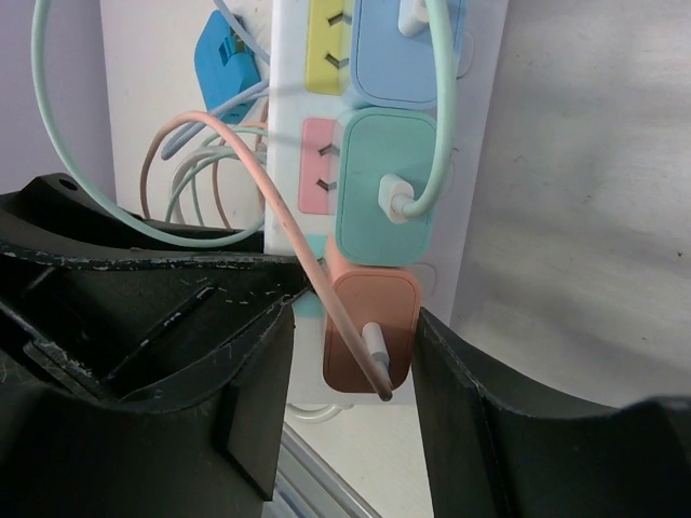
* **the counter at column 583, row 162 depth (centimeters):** 14.8
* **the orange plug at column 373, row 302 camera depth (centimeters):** 12.7
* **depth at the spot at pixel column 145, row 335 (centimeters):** 15.2
